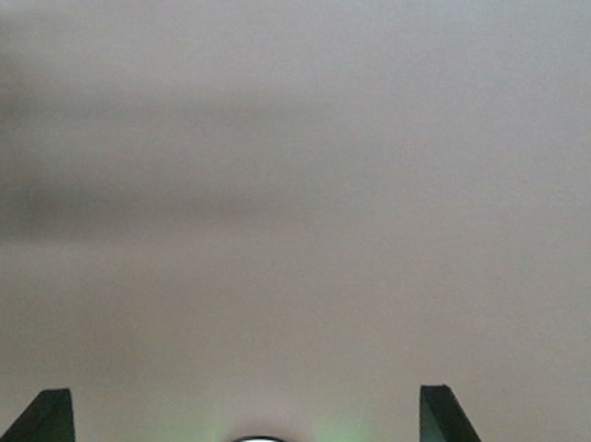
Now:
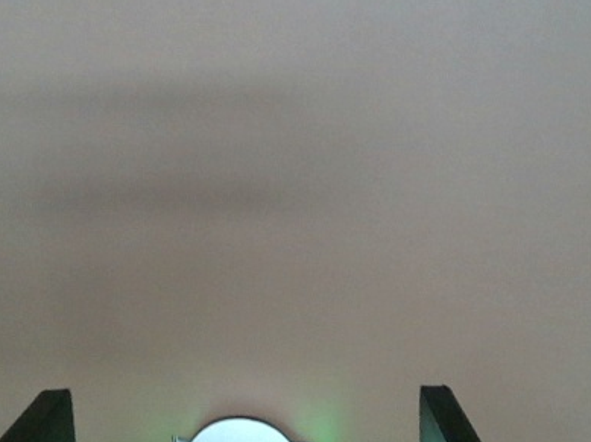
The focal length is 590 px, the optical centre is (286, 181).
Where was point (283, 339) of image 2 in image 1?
[308, 360]
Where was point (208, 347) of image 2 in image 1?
[233, 366]
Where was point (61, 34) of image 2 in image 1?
[101, 53]
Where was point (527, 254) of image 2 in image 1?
[554, 280]
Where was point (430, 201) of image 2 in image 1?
[459, 225]
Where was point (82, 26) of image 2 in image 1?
[122, 46]
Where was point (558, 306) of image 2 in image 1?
[583, 332]
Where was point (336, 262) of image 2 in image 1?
[364, 284]
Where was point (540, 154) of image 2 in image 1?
[569, 181]
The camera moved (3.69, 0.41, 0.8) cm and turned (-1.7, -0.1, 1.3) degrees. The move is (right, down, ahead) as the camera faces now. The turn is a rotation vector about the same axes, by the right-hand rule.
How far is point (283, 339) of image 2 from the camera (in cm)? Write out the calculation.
Same point in image 1: (308, 360)
Lens distortion: small
Corrected for the turn = (308, 360) rotated by (1.7, 0.1, -1.3) degrees = (313, 341)
Parallax in x = 313 - 283 = 30 px
Pixels from centre = 313 - 286 = 27 px
Depth = (focal length * move right - pixels from centre * move ahead) / parallax = (590 * 3.69 - 27 * 0.8) / 30 = (2177.1 - 21.6) / 30 = 2155.5 / 30 = 71.8 cm
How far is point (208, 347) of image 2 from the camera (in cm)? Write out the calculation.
Same point in image 1: (233, 366)
Lens distortion: small
Corrected for the turn = (233, 366) rotated by (1.7, 0.1, -1.3) degrees = (238, 348)
Parallax in x = 238 - 208 = 30 px
Pixels from centre = 238 - 286 = -48 px
Depth = (focal length * move right - pixels from centre * move ahead) / parallax = (590 * 3.69 - (-48) * 0.8) / 30 = (2177.1 - (-38.4)) / 30 = 2215.5 / 30 = 73.8 cm
